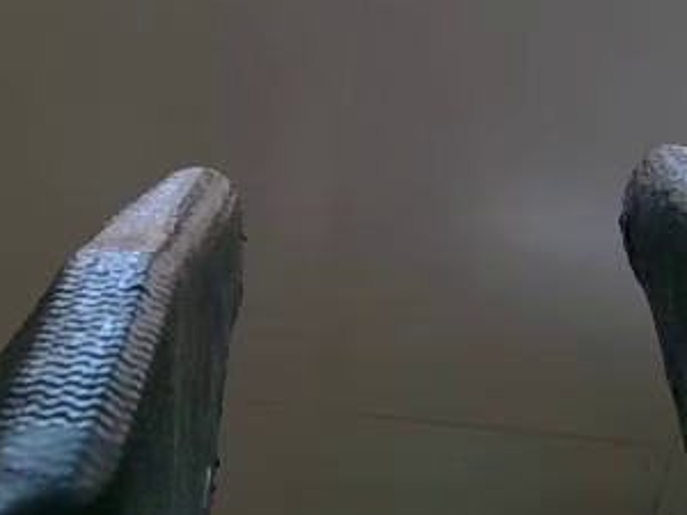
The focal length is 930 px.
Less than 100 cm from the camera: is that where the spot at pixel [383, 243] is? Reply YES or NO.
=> YES.
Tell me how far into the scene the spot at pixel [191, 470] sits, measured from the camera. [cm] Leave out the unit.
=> 8.1
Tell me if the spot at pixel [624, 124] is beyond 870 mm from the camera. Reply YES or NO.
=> NO.
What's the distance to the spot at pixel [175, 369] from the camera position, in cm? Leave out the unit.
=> 7.4
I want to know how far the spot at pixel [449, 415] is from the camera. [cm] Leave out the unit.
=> 47.8
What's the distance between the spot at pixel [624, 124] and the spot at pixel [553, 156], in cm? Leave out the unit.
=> 3.5
